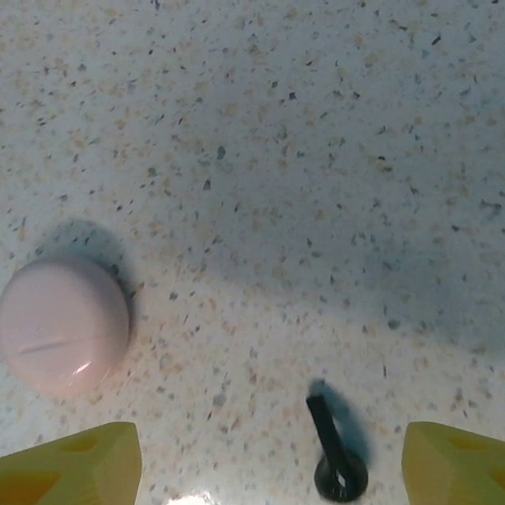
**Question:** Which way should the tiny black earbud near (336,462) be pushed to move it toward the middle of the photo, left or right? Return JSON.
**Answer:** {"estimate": "left"}

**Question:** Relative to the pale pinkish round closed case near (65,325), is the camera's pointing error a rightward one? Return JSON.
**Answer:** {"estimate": "yes"}

